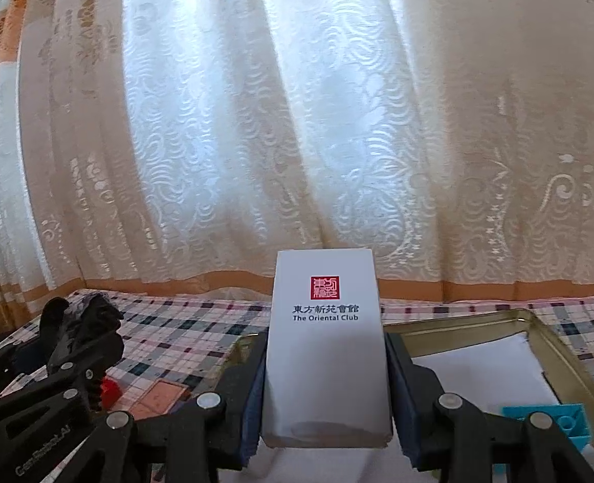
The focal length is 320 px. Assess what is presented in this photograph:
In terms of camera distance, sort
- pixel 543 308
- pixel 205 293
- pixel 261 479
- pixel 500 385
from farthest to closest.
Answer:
1. pixel 205 293
2. pixel 543 308
3. pixel 500 385
4. pixel 261 479

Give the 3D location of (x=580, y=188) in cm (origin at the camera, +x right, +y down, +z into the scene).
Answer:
(33.3, -7.1, 25.7)

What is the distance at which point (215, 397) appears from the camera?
0.250ft

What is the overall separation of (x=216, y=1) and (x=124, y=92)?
0.199m

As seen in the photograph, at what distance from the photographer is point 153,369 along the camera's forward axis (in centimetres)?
32.9

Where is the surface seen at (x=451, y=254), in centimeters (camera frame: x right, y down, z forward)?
(19.3, 1.5, 36.2)

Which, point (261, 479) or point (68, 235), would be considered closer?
point (261, 479)

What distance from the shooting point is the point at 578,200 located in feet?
0.862

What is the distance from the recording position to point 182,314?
0.461 meters

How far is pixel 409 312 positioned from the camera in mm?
370

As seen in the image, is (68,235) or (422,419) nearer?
(422,419)

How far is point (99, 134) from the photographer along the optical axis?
46.1 centimetres

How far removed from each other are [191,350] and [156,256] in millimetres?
215

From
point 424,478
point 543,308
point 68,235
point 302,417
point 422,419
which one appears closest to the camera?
point 422,419

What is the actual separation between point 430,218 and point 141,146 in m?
0.422

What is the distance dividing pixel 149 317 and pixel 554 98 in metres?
0.640

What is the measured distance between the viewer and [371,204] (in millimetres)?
366

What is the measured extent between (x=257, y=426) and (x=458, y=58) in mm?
378

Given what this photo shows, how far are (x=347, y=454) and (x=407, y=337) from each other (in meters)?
0.126

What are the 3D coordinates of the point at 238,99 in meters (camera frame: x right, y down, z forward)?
(-0.077, -0.178, 0.364)

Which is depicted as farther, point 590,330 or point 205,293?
point 205,293

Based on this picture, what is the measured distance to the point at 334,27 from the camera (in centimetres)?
29.7

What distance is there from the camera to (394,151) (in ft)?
1.078
